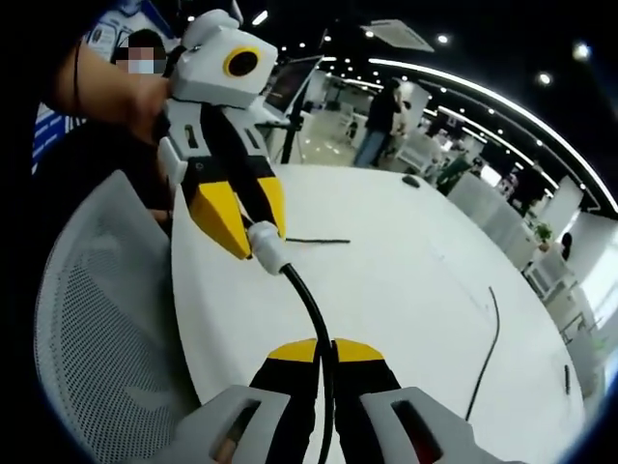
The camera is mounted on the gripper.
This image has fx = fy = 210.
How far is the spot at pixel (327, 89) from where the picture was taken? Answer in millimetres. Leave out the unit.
4653
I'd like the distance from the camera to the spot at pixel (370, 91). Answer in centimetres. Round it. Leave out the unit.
451
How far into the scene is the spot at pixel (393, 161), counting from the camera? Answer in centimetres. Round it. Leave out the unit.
297
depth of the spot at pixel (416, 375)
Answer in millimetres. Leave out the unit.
233
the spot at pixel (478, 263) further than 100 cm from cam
No
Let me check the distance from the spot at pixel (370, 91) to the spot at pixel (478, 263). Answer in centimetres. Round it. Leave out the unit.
591
